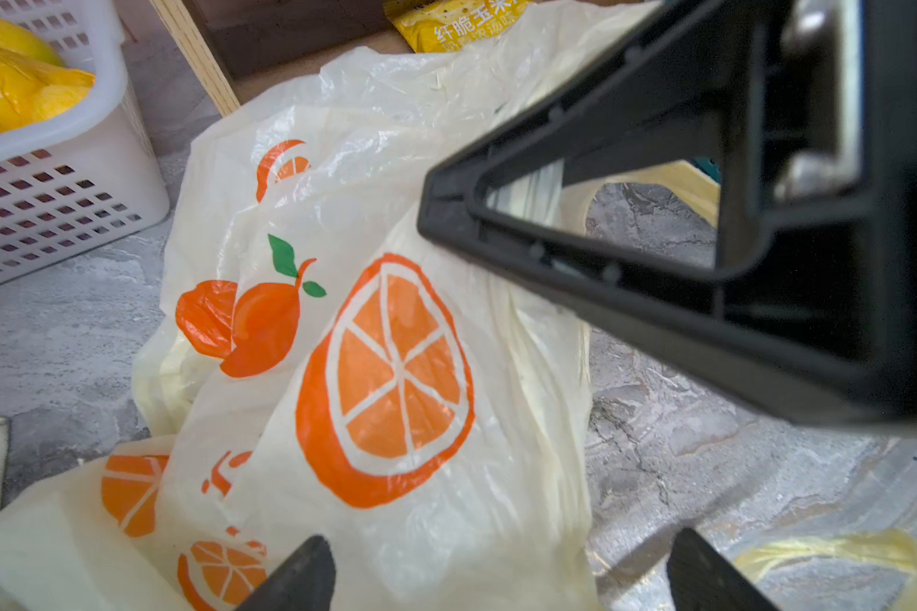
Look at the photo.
is the yellow packet near [443, 17] left of the jaws
A. Yes
B. No
A
Is the gripper to the left of the white basket near [58, 185] in the image?
A. No
B. Yes
A
How far in front of the tool tip does the yellow packet near [443, 17] sit along the gripper's axis, ignoring sideways offset?
A. 8.8 inches
B. 14.1 inches
B
